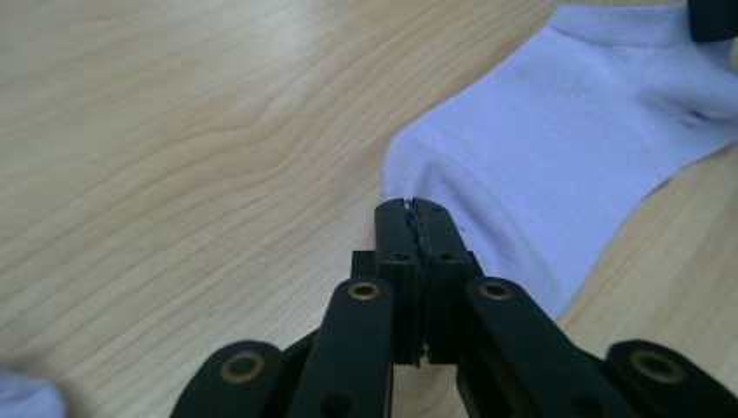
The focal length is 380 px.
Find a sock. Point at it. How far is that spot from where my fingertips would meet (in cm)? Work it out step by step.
Where the fingertips would meet: pixel (401, 234), depth ≈ 11.4 cm
Sock: pixel (543, 150), depth ≈ 16.3 cm
Forward = object depth − fingertip depth = 16.3 − 11.4 = 4.9 cm
Right of the fingertips ≈ 6.6 cm
Down from the fingertips ≈ -3.3 cm
Total distance = √(forward² + right² + down²) = √(4.9² + 6.6² + (-3.3)²) = 8.9 cm
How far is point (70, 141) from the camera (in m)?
0.155
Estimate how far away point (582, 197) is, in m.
0.150
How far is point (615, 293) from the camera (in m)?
0.137
